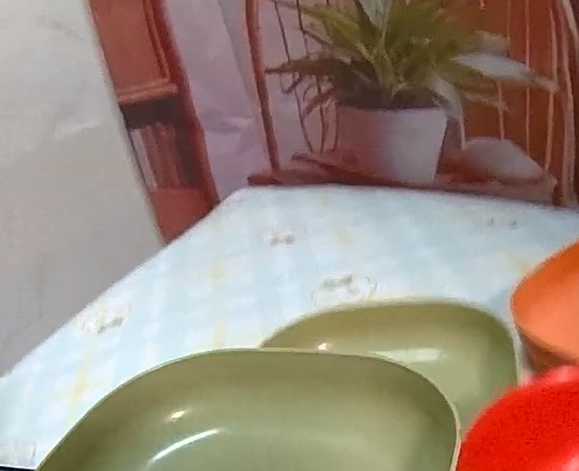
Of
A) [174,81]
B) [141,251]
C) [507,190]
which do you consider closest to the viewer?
[507,190]

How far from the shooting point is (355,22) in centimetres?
66.0

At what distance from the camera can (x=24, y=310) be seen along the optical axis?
1154 millimetres

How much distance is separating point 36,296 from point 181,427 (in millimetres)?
1069

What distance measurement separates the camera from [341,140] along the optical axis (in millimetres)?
749

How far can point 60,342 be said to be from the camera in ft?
1.678

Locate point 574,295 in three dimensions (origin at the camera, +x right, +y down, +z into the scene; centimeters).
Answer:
(17.1, 3.2, 35.6)

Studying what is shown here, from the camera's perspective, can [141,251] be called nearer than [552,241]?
No

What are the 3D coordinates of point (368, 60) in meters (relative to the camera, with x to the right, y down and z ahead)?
(0.078, -0.193, 0.671)

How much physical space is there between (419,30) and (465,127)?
112 mm

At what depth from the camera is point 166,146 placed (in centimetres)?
97.8

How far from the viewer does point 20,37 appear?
3.385ft

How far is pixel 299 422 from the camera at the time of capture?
0.616 ft

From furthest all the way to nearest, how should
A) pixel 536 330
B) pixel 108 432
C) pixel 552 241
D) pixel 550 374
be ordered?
pixel 552 241
pixel 536 330
pixel 550 374
pixel 108 432

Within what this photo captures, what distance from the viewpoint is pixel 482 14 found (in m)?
0.561

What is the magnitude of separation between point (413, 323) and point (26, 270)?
0.973 metres

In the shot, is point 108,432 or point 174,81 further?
point 174,81

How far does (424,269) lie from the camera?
1.485ft

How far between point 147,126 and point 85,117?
0.739ft

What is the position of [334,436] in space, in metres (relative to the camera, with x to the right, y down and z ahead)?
(0.013, 0.059, 0.181)

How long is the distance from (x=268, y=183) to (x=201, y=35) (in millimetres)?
226

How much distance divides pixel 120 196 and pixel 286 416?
3.525ft

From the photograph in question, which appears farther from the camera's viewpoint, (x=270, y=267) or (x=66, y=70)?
(x=66, y=70)
